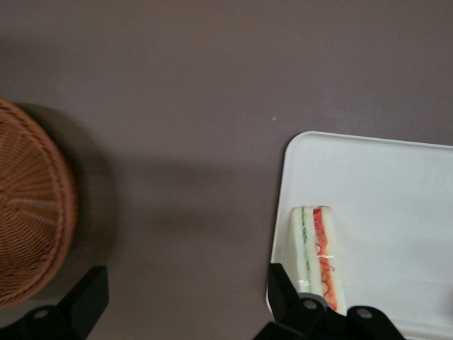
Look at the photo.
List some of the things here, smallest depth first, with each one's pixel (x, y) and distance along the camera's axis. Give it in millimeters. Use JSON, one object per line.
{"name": "wrapped sandwich", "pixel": [313, 265], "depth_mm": 286}
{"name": "white tray", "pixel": [391, 202], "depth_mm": 364}
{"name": "brown wicker basket", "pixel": [38, 203], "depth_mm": 392}

